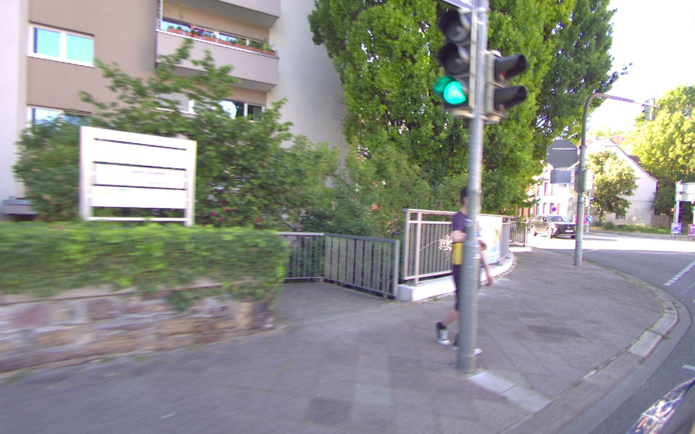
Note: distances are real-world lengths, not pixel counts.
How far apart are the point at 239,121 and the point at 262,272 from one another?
286 cm

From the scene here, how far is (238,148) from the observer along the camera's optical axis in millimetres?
6825

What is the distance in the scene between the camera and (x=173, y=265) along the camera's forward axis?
11.8ft

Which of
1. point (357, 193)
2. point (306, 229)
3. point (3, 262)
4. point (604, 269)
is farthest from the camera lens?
point (604, 269)

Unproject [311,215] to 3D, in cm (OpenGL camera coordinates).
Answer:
(-79, 3, -884)

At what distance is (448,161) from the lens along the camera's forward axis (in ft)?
39.8

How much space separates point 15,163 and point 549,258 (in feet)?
46.5

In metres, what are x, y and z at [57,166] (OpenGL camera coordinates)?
(-4.15, 0.69, -5.57)

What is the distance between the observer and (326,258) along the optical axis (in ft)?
26.8

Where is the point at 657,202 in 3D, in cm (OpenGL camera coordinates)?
(4007, 189, -5346)

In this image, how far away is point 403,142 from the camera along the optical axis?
1189 cm

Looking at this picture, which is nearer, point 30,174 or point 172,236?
point 172,236

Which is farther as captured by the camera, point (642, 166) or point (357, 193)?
point (642, 166)

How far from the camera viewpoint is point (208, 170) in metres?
6.38

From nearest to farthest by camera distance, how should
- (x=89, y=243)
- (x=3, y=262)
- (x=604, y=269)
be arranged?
(x=3, y=262) < (x=89, y=243) < (x=604, y=269)

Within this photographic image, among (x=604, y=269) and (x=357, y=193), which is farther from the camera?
(x=604, y=269)

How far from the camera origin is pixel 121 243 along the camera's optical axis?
10.9ft

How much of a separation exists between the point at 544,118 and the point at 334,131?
907cm

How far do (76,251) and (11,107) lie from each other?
13.3m

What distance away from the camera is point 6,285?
9.36ft

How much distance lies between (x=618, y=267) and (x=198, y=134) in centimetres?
1228

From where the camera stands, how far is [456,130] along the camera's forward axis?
39.1ft

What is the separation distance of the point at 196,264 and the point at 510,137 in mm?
10411
